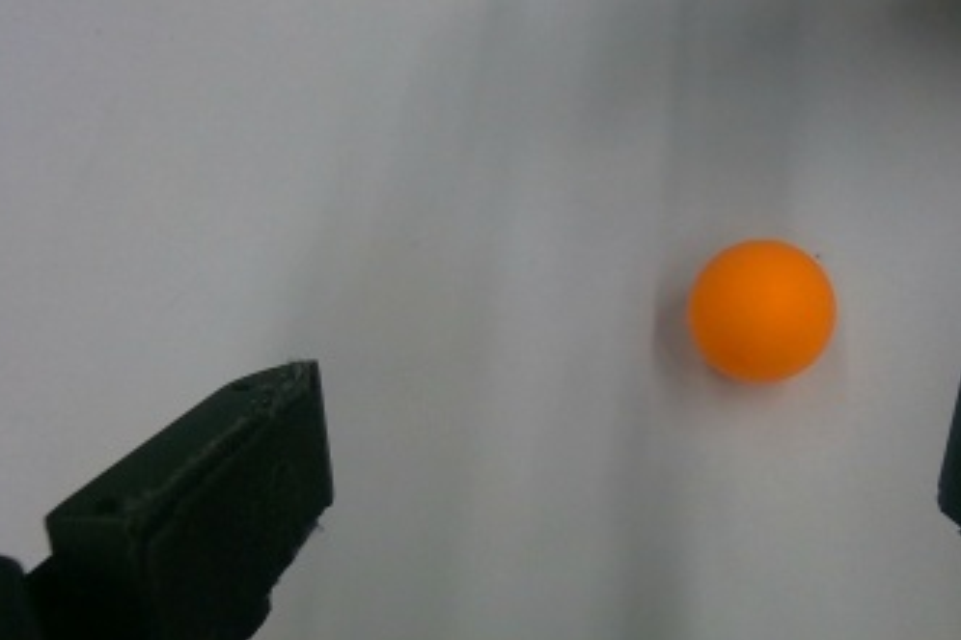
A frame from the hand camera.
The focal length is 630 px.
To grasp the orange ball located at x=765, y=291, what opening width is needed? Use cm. Roughly 3.8 cm.
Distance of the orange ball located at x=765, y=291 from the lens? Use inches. The depth is 6.5 in.
